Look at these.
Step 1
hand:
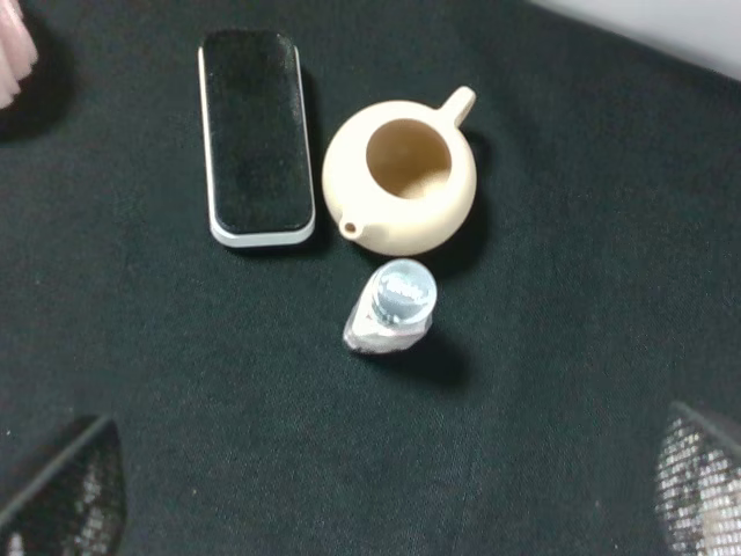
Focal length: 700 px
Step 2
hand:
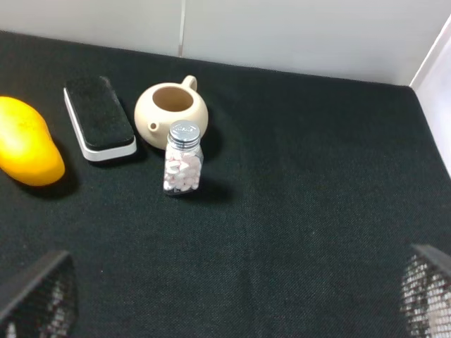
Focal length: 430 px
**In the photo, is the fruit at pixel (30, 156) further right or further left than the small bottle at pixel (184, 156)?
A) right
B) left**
B) left

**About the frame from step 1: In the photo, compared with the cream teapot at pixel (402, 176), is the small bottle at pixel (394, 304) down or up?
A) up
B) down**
B) down

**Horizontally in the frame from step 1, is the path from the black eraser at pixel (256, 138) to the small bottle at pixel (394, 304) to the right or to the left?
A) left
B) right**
B) right

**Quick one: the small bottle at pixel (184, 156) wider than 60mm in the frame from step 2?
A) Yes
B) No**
B) No

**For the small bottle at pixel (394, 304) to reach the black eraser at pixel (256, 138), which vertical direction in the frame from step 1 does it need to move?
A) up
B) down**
A) up

